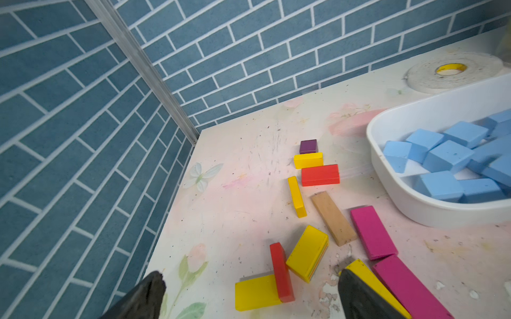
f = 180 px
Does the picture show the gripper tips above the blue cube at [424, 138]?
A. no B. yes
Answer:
A
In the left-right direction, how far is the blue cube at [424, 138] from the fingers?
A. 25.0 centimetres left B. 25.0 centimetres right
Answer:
B
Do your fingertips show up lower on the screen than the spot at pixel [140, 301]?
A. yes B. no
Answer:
B
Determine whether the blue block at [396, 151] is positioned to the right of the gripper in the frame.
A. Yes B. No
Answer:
A
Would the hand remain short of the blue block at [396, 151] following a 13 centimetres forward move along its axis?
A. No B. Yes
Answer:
B
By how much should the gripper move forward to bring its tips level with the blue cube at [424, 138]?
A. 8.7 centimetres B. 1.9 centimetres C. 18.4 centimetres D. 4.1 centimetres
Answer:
C
